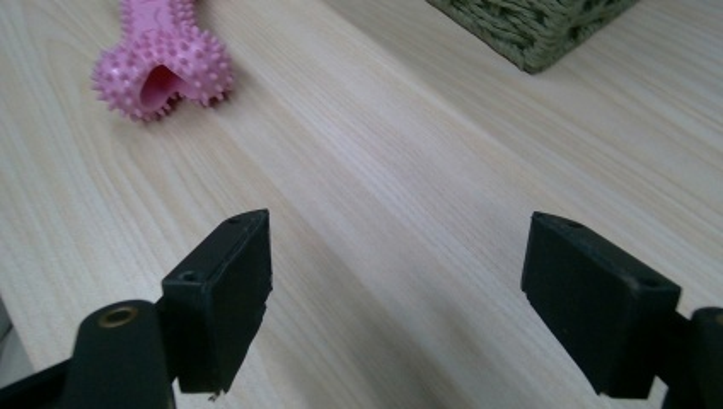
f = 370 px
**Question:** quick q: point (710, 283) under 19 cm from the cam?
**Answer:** Yes.

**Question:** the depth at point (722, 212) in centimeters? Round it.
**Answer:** The camera is 15 cm from point (722, 212).

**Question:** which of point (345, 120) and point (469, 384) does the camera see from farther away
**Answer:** It's point (345, 120).

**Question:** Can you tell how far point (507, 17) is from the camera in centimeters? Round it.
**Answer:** Looks like 17 cm.

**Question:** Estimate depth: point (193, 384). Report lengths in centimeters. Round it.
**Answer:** Point (193, 384) sits about 7 cm away.

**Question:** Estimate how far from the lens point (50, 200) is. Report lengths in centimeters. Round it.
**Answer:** Roughly 16 cm.

